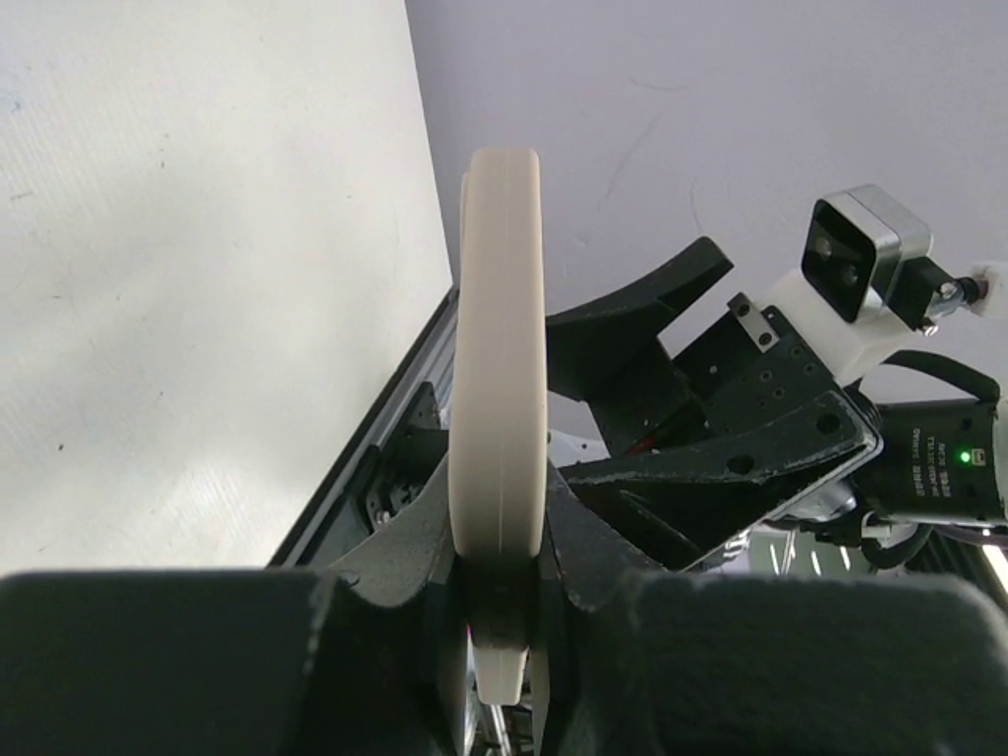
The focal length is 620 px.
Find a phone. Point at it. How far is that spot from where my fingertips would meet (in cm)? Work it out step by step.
Where the fingertips would meet: pixel (500, 459), depth ≈ 14.9 cm
Phone: pixel (500, 396), depth ≈ 8.2 cm
Forward = object depth − fingertip depth = 8.2 − 14.9 = -6.7 cm
Right of the fingertips ≈ 0.1 cm
Down from the fingertips ≈ -1.6 cm
Straight-line distance = √(forward² + right² + down²) = √((-6.7)² + 0.1² + (-1.6)²) = 6.9 cm
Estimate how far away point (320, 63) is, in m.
0.480
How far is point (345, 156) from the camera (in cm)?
52.6
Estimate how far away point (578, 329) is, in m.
0.289
